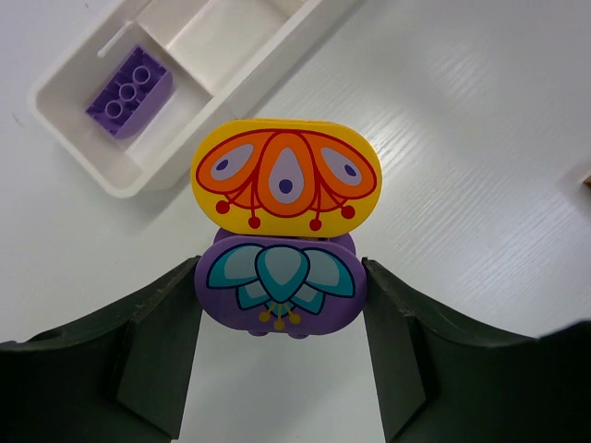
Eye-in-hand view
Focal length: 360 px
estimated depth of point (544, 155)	26.8 cm
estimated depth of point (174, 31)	27.7 cm
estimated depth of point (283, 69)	26.8 cm
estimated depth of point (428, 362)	7.2 cm
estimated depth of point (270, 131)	11.5 cm
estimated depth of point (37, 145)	29.0 cm
